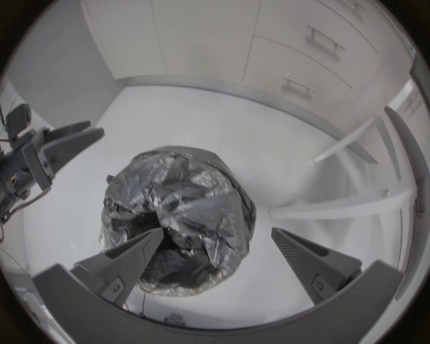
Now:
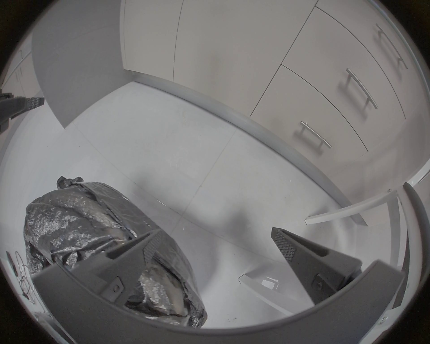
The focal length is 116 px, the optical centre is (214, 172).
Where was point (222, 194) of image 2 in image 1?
[238, 150]
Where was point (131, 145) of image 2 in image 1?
[153, 135]
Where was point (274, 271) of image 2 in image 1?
[296, 203]
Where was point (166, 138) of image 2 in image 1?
[180, 121]
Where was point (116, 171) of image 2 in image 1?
hidden
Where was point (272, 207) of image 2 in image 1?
[280, 152]
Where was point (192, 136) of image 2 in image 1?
[199, 113]
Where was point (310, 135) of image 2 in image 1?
[297, 85]
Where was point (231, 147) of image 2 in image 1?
[234, 112]
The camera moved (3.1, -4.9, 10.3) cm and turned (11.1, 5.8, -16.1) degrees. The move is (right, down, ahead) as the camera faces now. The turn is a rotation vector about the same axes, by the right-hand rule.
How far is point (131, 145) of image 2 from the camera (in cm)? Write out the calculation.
In image 1: (153, 135)
Lens distortion: too large to triangulate
Estimated depth ≈ 36.5 cm
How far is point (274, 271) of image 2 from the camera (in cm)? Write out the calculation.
In image 1: (296, 203)
Lens distortion: too large to triangulate
Estimated depth ≈ 29.2 cm
